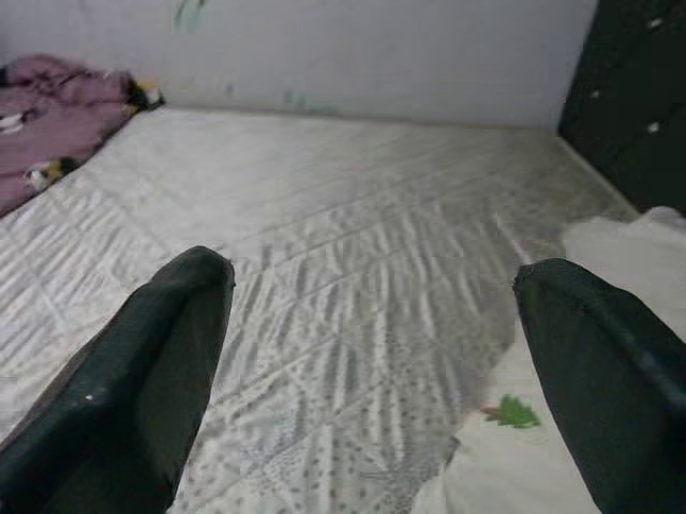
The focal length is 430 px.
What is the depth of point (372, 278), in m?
0.72
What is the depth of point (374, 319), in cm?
64.5
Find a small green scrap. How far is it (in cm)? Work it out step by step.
Pixel: (516, 414)
Opposite edges: (509, 425), (514, 397)
Size in pixels = sqrt((514 - 509)^2 + (425 - 397)^2) = 28 px
Actual size ≈ 2.8 cm
Distance = focal length * actual size / size in pixels = 430 * 2.8 / 28 = 43.0 cm
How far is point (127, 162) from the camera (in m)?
1.03
